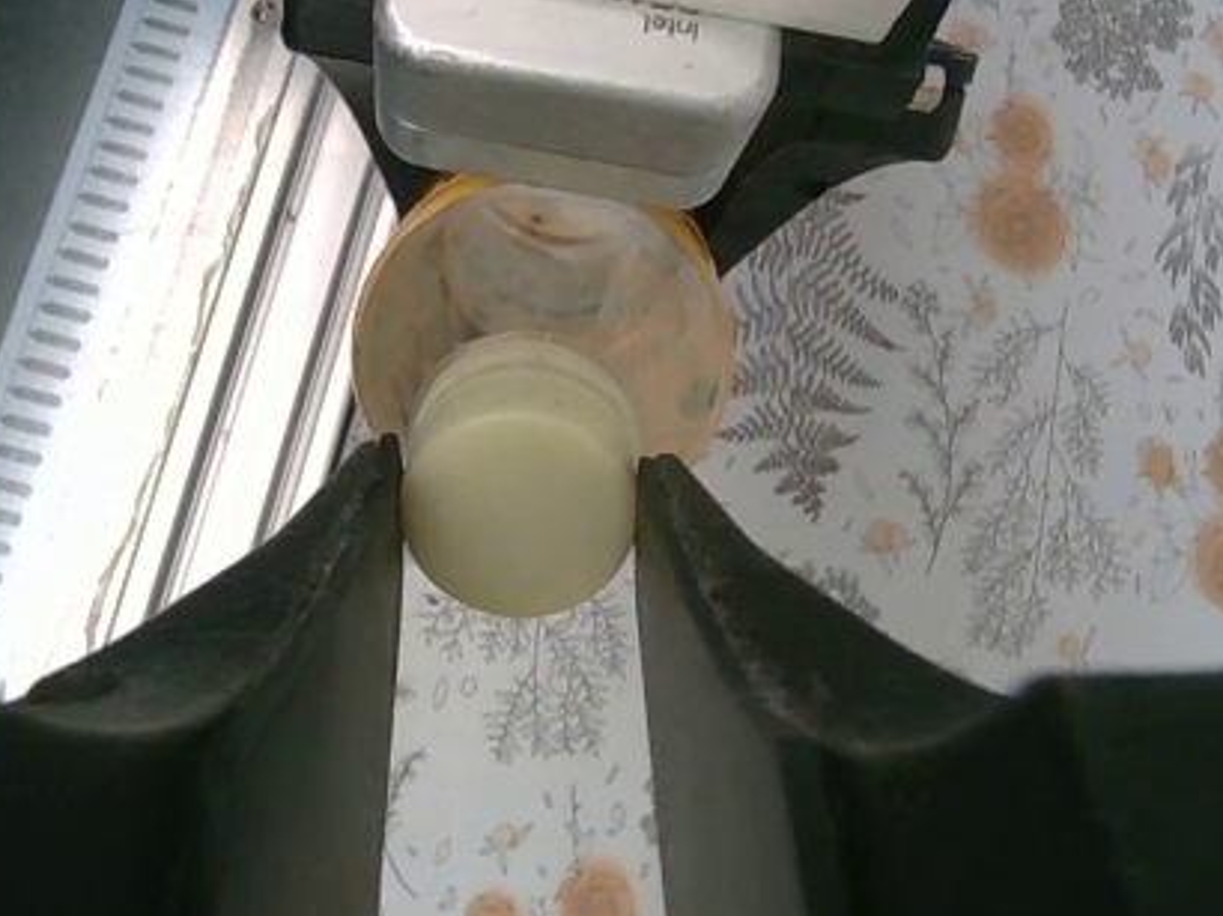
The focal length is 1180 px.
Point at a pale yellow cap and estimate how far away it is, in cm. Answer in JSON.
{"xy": [520, 449], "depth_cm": 14.2}
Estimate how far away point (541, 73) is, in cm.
11.7
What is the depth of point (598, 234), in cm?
18.1
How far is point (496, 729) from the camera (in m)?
0.439
